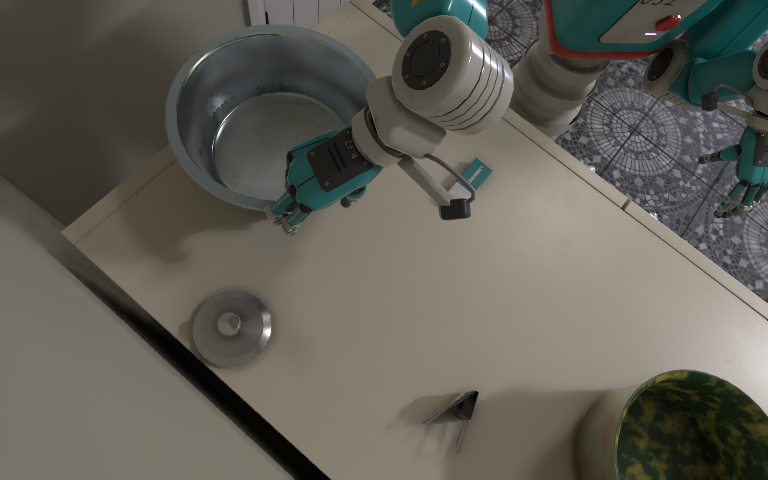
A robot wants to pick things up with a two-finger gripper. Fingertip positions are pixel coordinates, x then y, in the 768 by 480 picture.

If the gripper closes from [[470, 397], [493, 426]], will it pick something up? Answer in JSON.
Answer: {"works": false, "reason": "finger_hits_object"}

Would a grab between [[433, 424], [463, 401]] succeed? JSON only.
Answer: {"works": false, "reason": "too_narrow"}

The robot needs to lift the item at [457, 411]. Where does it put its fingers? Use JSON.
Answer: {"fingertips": [[437, 395], [462, 435]]}

